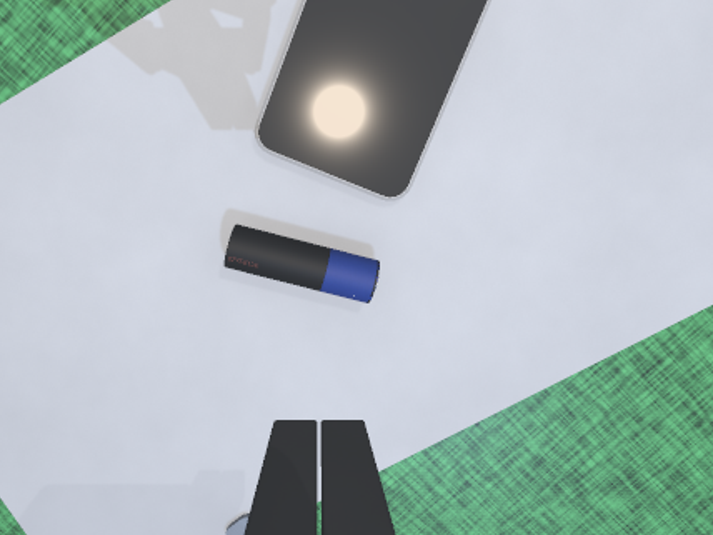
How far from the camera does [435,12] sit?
237mm

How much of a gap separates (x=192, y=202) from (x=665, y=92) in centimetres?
22.8

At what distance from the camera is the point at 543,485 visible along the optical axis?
30.5cm

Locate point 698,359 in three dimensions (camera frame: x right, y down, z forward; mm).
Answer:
(171, 45, 294)

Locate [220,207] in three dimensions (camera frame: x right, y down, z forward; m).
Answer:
(-0.066, -0.030, 0.259)

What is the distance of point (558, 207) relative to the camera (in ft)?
0.884

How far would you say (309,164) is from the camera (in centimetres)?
24.9

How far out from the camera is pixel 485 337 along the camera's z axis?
0.283 meters

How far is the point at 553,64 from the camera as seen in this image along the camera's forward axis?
0.254m

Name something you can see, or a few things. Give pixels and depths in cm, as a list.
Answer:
- phone (397, 4): 23.5 cm
- battery (302, 264): 24.7 cm

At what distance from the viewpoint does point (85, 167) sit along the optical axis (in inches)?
9.87

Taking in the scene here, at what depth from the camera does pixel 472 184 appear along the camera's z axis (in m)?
0.264
